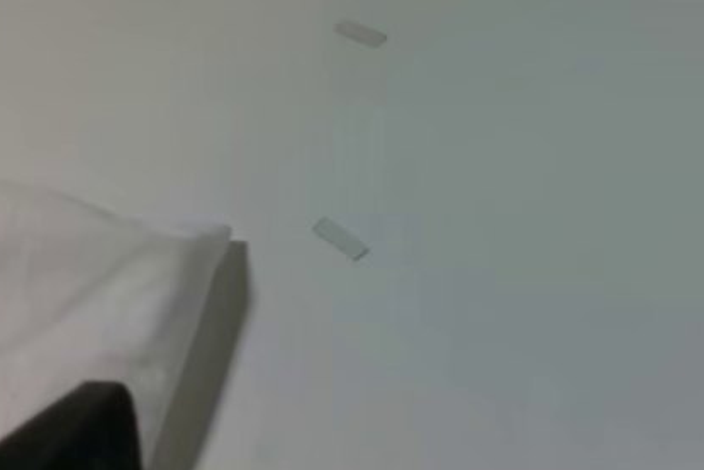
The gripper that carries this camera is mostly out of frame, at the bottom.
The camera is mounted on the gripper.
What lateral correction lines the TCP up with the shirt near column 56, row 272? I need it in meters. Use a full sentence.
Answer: Measured left/right from the fingertips, the shirt near column 56, row 272 sits 0.177 meters to the left.
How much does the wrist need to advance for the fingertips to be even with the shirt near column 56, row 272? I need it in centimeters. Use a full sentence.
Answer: Along the gripper's pointing direction, the shirt near column 56, row 272 lies ahead of the fingertips by 27.0 centimeters.
